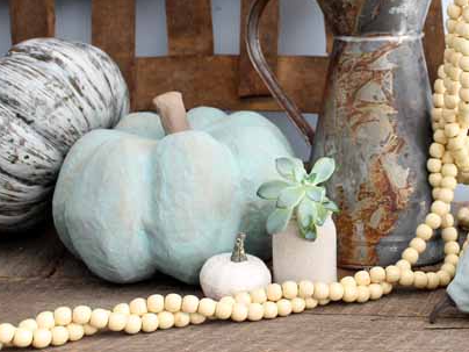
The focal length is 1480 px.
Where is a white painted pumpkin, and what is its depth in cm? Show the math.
Pixel: (233, 272)
Edge pixels: (201, 281), (265, 264)
Size in the image = sqrt((265 - 201)^2 + (281 - 264)^2) = 66 px
Actual size: about 5.4 cm
Distance = focal length * actual size / size in the image = 1480 * 5.4 / 66 = 121.1 cm
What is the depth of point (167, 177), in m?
1.256
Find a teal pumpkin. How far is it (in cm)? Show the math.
Pixel: (167, 194)
Edge pixels: (56, 224), (290, 155)
Size in the image = sqrt((290 - 56)^2 + (224 - 155)^2) = 244 px
Actual size: about 20.9 cm
Distance = focal length * actual size / size in the image = 1480 * 20.9 / 244 = 126.8 cm
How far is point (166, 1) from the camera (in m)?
1.565
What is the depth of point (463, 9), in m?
1.268
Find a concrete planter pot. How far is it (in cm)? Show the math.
Pixel: (305, 254)
Edge pixels: (273, 259), (336, 250)
Size in the image = sqrt((336 - 273)^2 + (259 - 250)^2) = 64 px
Actual size: about 5.3 cm
Distance = focal length * actual size / size in the image = 1480 * 5.3 / 64 = 122.6 cm
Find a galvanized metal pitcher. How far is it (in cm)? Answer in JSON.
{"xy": [369, 113], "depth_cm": 128.1}
